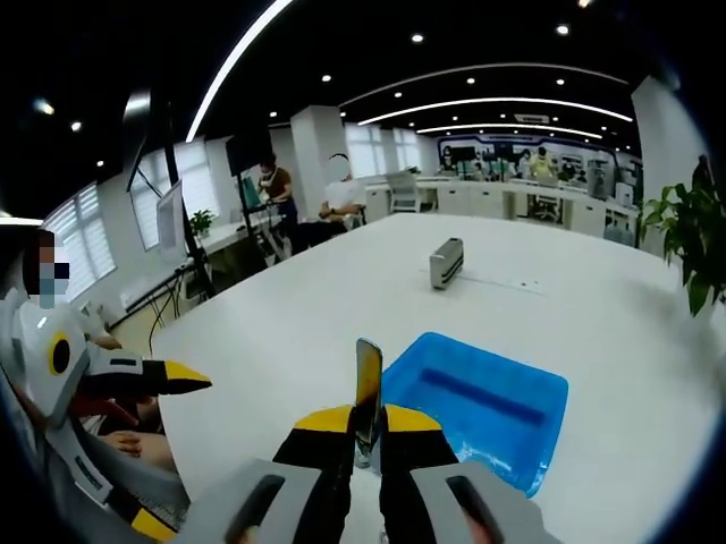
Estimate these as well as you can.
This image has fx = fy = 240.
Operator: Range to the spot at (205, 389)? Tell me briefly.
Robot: Around 276 mm.
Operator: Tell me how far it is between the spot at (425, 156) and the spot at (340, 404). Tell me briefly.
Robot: Estimated: 6847 mm.
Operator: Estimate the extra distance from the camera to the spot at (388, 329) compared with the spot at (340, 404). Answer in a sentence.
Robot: The spot at (388, 329) is farther by 111 mm.
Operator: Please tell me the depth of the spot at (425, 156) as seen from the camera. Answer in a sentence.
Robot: It's roughly 5730 mm from the lens.
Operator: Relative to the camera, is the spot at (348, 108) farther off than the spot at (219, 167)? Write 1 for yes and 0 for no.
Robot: 1
